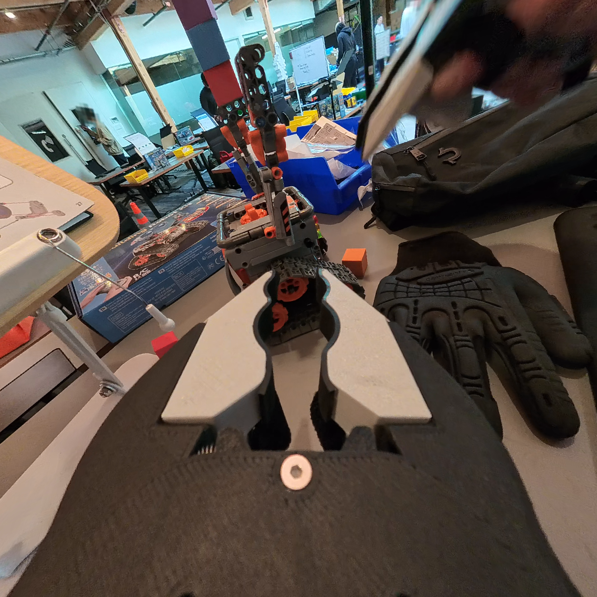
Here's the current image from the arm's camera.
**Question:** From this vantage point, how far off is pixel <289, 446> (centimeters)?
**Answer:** It's about 19.8 cm away.

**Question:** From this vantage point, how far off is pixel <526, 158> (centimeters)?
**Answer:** It's about 28.4 cm away.

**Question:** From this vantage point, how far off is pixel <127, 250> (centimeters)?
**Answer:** It's about 44.7 cm away.

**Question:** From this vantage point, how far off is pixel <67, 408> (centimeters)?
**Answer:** It's about 29.2 cm away.

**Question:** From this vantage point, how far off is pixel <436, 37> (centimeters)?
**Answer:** It's about 14.6 cm away.

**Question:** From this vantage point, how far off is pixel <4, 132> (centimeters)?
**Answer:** It's about 486.1 cm away.

